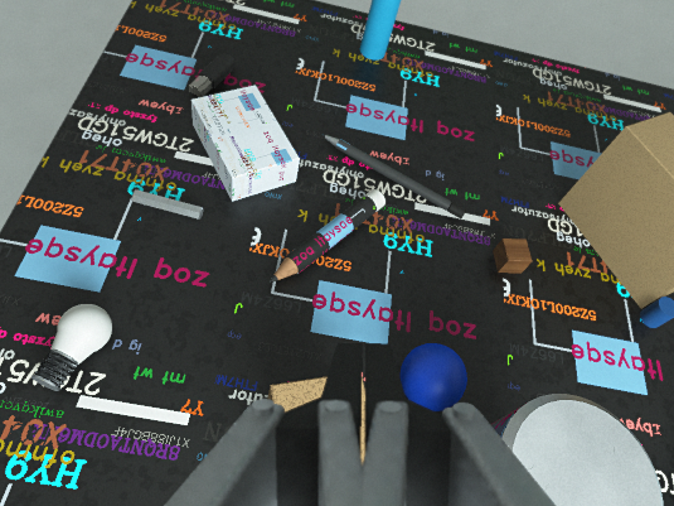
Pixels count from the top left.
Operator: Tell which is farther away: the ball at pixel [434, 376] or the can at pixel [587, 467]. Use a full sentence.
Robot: Measured from the camera, the farther of the ball at pixel [434, 376] and the can at pixel [587, 467] is the ball.
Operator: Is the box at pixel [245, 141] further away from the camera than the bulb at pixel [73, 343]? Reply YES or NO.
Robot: YES
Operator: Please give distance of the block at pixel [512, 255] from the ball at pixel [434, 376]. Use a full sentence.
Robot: Going straight from the block at pixel [512, 255] to the ball at pixel [434, 376] covers 12.6 centimetres.
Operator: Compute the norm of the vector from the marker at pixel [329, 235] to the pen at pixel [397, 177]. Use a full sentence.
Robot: A straight line from the marker at pixel [329, 235] to the pen at pixel [397, 177] would be 8.5 centimetres long.
